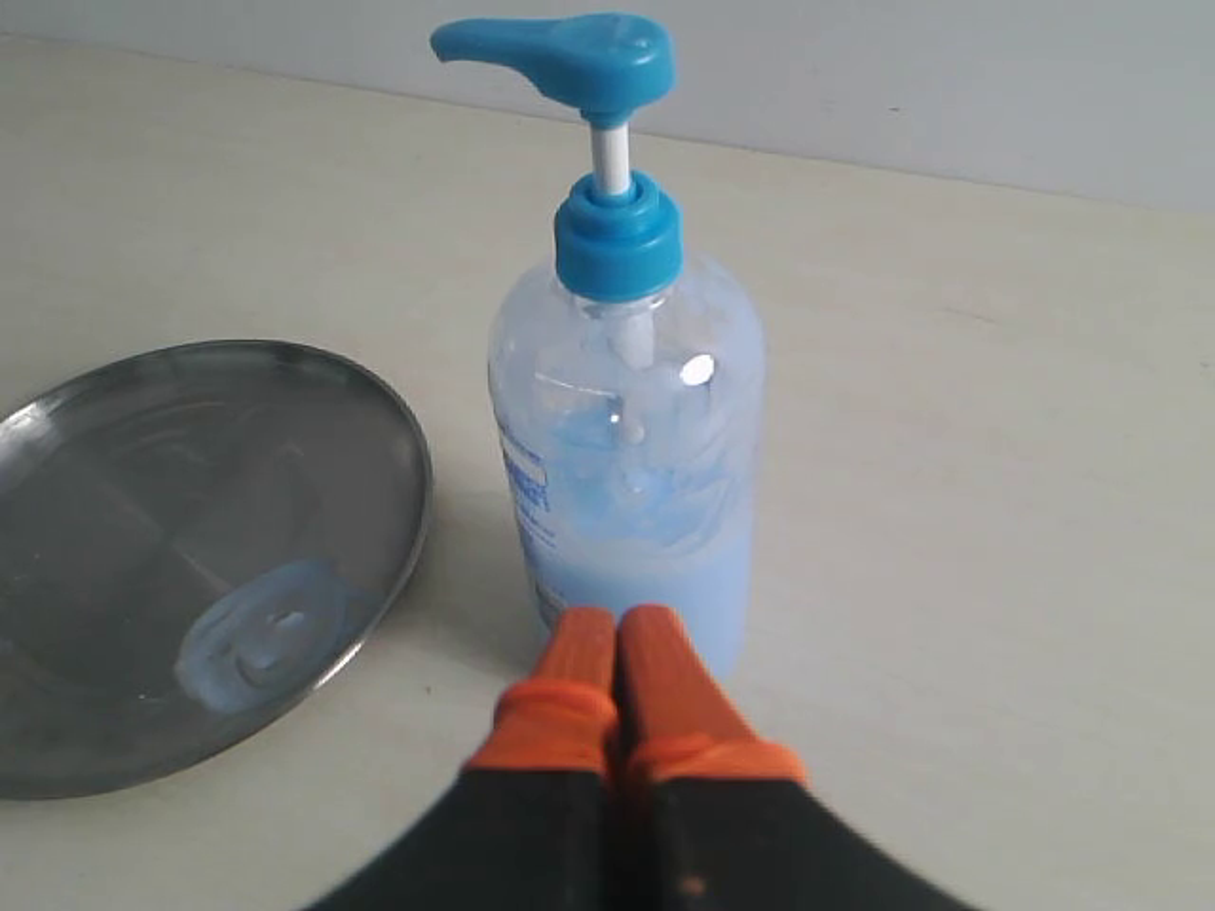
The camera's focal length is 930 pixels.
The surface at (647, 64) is 26 cm above the table.
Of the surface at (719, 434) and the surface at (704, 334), the surface at (704, 334) is higher.
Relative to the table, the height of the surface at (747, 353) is 17 cm.
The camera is 36 cm above the table.
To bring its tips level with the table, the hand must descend 25 cm.
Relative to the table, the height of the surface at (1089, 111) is 6 cm.
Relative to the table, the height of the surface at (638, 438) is 17 cm.
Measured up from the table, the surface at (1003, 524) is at 0 cm.
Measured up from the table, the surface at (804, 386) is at 0 cm.
